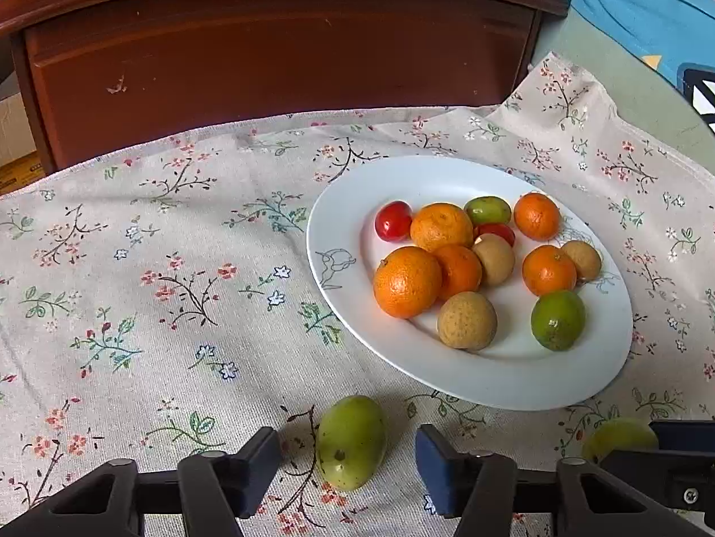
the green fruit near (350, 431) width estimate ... 2.6 cm.
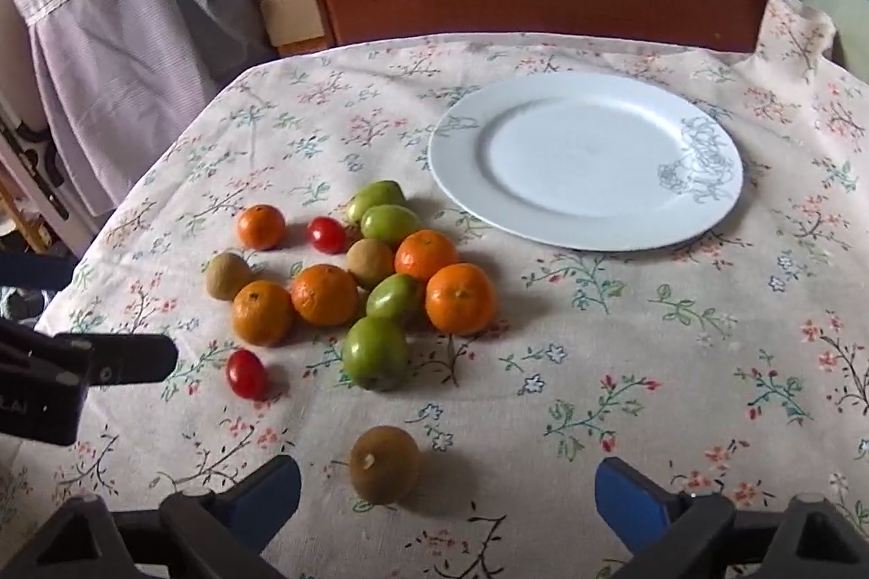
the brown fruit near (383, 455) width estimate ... 2.7 cm.
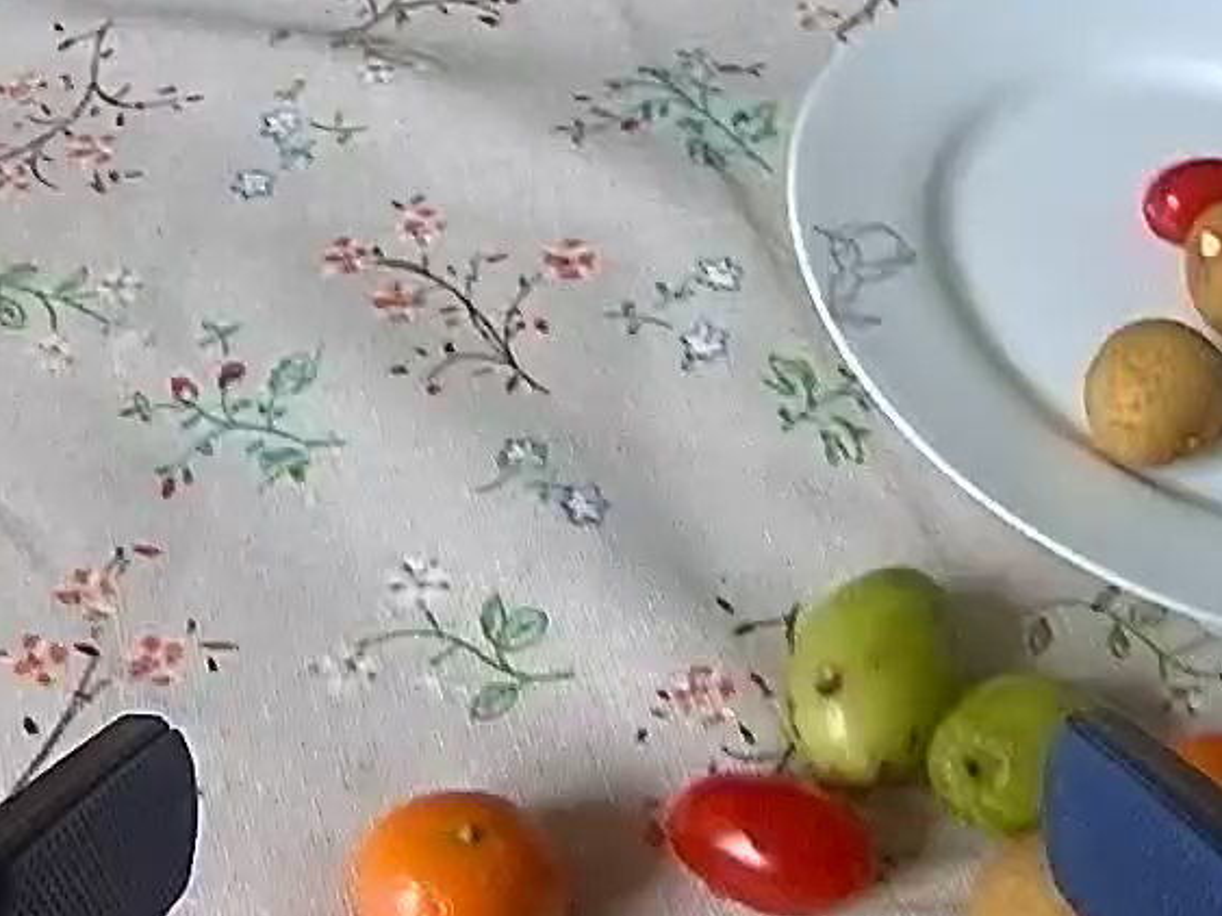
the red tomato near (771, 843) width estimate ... 2.0 cm.
